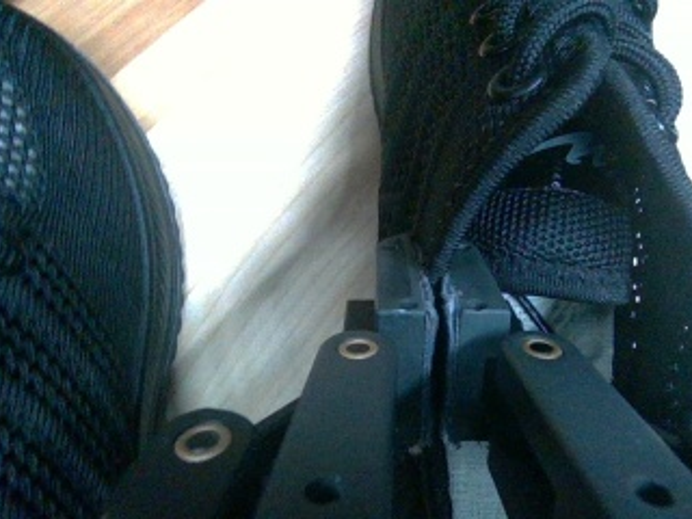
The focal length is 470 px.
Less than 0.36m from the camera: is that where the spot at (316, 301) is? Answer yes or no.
Yes
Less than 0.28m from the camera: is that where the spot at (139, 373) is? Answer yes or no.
Yes
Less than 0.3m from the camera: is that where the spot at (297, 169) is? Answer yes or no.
Yes
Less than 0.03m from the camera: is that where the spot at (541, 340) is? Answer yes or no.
No
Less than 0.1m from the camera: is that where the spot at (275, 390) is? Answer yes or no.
No
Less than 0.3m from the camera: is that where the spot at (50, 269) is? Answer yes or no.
Yes
